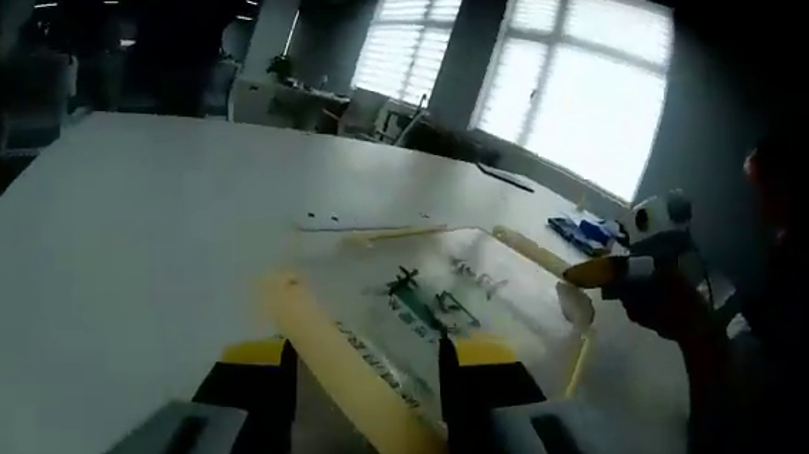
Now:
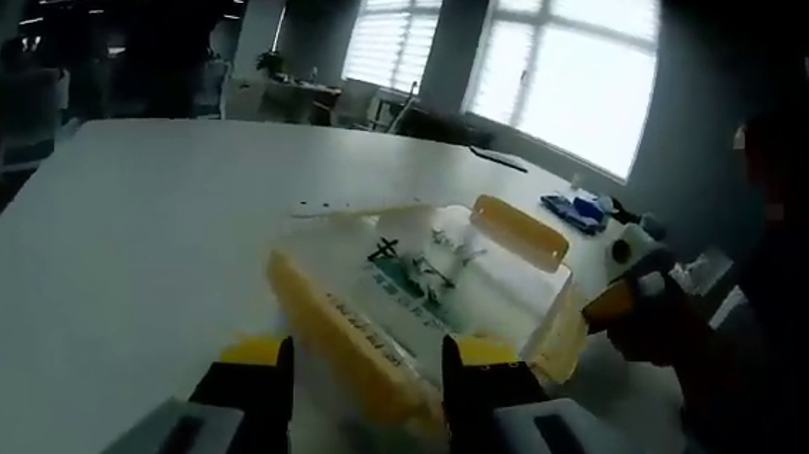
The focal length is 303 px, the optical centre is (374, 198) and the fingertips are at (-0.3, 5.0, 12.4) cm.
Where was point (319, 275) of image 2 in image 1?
[327, 300]
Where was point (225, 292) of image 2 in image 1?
[226, 307]
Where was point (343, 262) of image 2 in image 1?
[353, 287]
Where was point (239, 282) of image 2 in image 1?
[242, 297]
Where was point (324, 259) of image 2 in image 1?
[333, 284]
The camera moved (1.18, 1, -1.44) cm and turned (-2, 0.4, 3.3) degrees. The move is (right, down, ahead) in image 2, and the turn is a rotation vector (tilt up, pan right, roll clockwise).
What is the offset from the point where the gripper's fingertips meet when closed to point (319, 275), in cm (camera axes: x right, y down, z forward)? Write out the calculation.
In image 1: (327, 300)
Lens distortion: too large to triangulate
Depth by eye ≈ 15.0 cm
Right of the camera = (x - centre x) × depth / focal length = (319 - 374) × 15.0 / 303 = -2.7 cm
Down from the camera = (y - centre y) × depth / focal length = (275 - 198) × 15.0 / 303 = 3.8 cm
Offset = (right, down, depth) - fingertips = (-2.7, 3.8, 15.0) - (-0.3, 5.0, 12.4) = (-2.4, -1.2, 2.6) cm
If I closed now, would that point be between the fingertips? no
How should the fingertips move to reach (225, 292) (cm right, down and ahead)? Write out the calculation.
In image 1: (226, 307)
Lens distortion: too large to triangulate
Depth by eye ≈ 23.9 cm
Right of the camera ≈ -13.4 cm
Down from the camera ≈ 8.4 cm
Offset = (right, down, depth) - fingertips = (-13.4, 8.4, 23.9) - (-0.3, 5.0, 12.4) = (-13.1, 3.4, 11.5) cm
If I closed now, would that point be between the fingertips? no
